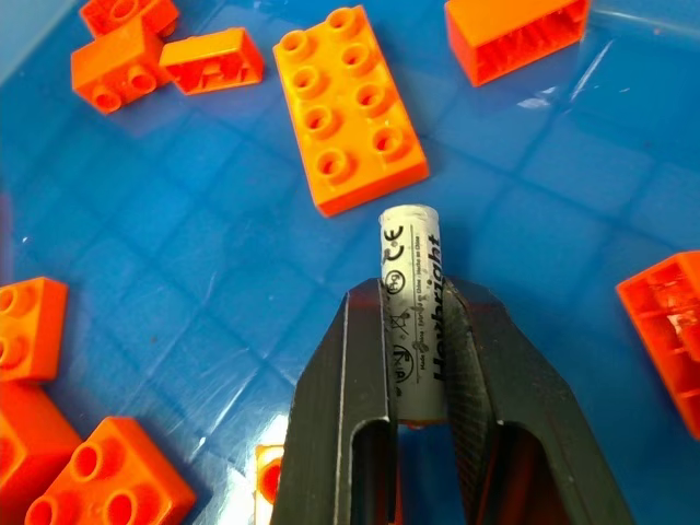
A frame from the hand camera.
### Can you measure the battery at x=412, y=296 to the spot at pixel x=575, y=194? (in cm)
5.3 cm

### Estimate the camera's range to the spot at pixel x=30, y=410. (in cm)
11.9 cm

### Distance of the battery at x=412, y=296 from the lens? (in cm)
9.1 cm

